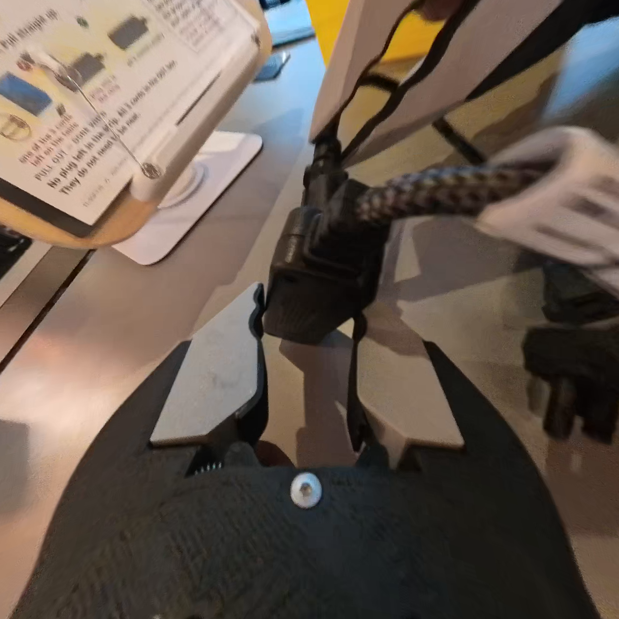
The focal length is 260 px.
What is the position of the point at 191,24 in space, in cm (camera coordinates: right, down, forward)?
(-10.7, -25.6, 23.4)

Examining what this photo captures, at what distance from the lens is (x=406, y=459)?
0.06 meters

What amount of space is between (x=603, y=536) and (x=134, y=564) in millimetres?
174

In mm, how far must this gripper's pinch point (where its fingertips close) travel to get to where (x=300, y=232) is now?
63

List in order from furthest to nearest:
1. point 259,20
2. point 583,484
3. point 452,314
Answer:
point 259,20, point 452,314, point 583,484

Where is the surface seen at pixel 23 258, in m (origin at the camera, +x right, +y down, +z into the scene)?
(-0.446, -0.079, 0.405)

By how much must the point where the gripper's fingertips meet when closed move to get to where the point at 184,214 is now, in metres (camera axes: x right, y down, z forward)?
(-0.152, -0.102, 0.164)

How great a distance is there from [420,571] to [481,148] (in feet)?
0.96

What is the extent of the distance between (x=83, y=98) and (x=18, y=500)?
1.014 feet

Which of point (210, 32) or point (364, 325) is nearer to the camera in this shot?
point (364, 325)

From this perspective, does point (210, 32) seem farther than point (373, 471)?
Yes

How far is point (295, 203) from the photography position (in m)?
0.27

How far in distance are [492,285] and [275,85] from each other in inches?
17.90

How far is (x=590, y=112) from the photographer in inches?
8.24

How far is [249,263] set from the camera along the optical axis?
0.817 feet

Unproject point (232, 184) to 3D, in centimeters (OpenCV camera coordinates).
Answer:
(-9.5, -15.4, 32.1)

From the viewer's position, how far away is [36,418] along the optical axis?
0.788ft

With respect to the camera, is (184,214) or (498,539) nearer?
(498,539)

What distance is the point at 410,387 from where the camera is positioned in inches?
2.98

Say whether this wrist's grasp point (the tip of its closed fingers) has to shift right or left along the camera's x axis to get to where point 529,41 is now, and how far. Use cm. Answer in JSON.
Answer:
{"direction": "right", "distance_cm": 9.1}

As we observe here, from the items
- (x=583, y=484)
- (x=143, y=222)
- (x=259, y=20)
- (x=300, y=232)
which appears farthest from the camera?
(x=259, y=20)

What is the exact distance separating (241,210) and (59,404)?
25.8 cm

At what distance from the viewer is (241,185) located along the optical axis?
315mm

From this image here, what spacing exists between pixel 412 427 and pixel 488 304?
5.43 inches

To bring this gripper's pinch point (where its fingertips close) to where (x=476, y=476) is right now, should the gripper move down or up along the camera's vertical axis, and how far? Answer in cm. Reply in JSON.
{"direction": "down", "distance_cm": 5.0}

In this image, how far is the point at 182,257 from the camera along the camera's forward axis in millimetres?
284

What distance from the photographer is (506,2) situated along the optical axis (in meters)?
0.10
